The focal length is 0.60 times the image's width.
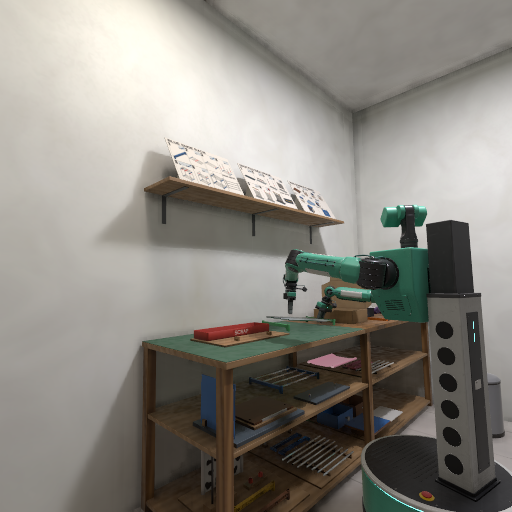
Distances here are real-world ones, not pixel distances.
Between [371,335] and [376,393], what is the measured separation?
20.56 inches

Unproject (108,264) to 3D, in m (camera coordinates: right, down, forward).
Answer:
(-0.678, 0.039, 1.458)

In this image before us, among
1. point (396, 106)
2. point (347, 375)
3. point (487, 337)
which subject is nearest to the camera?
point (347, 375)

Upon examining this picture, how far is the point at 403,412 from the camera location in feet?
7.827

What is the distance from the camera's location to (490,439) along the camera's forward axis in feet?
3.936

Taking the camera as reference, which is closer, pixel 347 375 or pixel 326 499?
pixel 326 499

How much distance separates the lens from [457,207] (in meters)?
2.619

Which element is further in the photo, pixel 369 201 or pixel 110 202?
pixel 369 201

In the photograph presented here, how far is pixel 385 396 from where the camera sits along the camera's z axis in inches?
107.29

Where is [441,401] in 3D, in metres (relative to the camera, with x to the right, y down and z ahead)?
(0.704, 0.552, 1.204)

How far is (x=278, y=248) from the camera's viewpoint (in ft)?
7.640

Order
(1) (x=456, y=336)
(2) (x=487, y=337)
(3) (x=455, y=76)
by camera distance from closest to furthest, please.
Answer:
(1) (x=456, y=336) → (2) (x=487, y=337) → (3) (x=455, y=76)

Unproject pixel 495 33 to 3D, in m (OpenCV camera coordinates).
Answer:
(1.725, -1.602, 2.286)

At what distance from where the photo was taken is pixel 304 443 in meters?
1.927

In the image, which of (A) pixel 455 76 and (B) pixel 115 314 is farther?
(A) pixel 455 76

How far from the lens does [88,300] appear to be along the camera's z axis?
4.550 ft

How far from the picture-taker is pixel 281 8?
2.053 meters

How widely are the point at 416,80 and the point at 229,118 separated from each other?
6.143 feet

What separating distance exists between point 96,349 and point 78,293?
0.260 meters

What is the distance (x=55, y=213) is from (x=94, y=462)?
1.070 meters

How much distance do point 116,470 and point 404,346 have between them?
7.978ft

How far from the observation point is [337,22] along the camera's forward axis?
2.169m

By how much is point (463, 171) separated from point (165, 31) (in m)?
2.423
